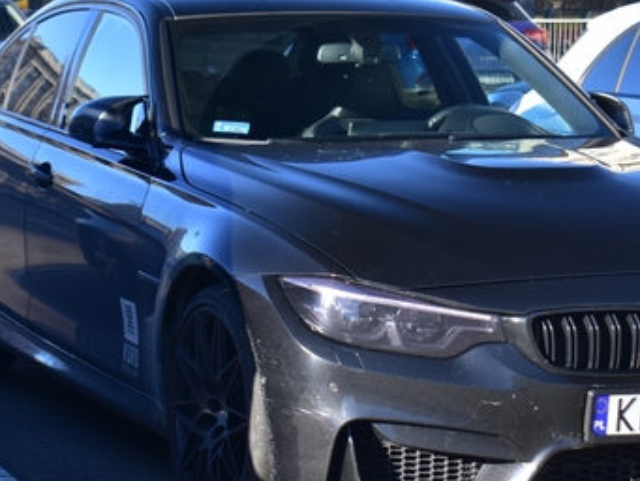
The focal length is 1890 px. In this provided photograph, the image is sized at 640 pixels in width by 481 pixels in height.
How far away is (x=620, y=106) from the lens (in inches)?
261

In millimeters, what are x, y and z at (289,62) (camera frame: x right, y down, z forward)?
(-99, -584, 6225)

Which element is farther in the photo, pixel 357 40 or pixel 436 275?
pixel 357 40

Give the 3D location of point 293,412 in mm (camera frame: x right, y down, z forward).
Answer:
(-66, 435, 4800)

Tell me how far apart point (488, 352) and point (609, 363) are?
31cm

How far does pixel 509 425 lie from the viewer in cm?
466

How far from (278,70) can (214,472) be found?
5.01 ft

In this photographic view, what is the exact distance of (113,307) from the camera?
234 inches

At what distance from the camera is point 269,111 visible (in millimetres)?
6074

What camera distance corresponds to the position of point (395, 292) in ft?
15.5

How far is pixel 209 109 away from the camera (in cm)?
604

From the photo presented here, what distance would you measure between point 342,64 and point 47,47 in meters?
1.57

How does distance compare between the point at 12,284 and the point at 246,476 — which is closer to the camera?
the point at 246,476

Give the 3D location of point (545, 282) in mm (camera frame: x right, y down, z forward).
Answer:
(570, 107, 4760)

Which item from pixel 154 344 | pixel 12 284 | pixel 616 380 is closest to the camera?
pixel 616 380

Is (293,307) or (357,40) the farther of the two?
(357,40)

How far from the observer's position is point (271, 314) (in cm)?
487

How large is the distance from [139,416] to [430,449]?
4.66 feet

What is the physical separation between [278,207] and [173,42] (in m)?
1.27

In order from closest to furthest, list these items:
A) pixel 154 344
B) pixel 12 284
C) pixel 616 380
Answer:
1. pixel 616 380
2. pixel 154 344
3. pixel 12 284

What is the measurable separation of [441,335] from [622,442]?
0.53 metres

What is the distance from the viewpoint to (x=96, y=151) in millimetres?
6351

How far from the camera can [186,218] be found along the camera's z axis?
544 cm
